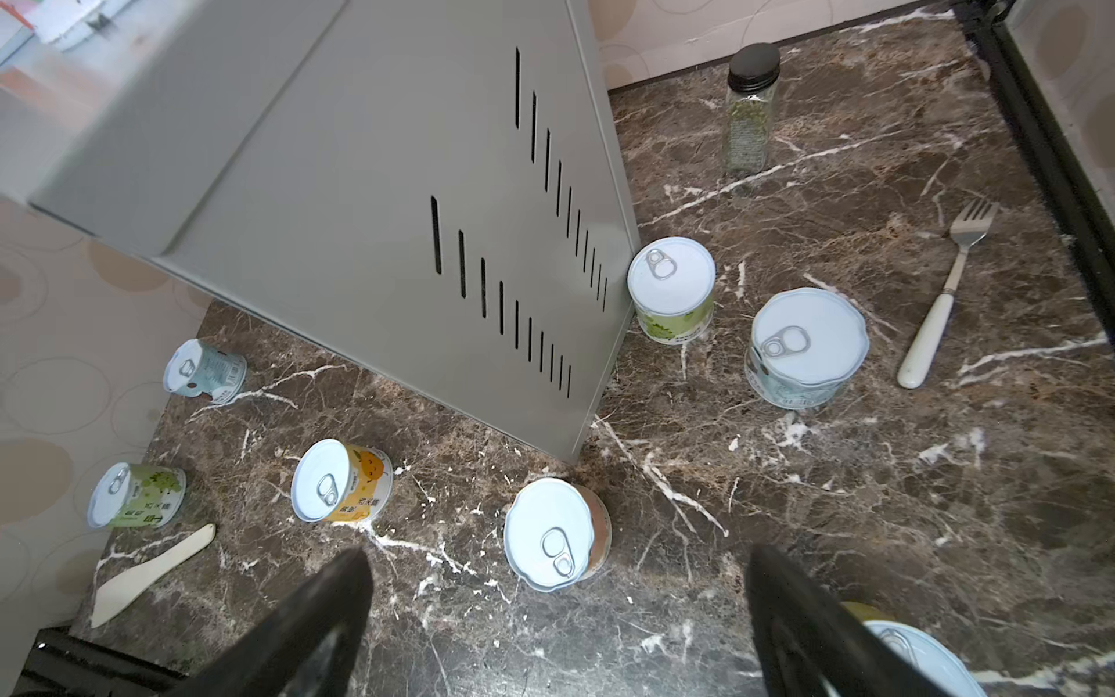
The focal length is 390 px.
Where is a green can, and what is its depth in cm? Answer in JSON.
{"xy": [671, 272], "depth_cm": 34.7}
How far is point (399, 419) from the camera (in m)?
0.465
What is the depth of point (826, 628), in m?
0.066
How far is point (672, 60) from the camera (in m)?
0.538
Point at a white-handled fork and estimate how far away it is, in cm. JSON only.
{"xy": [970, 228], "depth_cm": 32.1}
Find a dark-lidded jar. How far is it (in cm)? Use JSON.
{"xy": [756, 61], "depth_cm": 34.3}
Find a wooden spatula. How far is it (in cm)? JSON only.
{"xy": [122, 589], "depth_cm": 51.7}
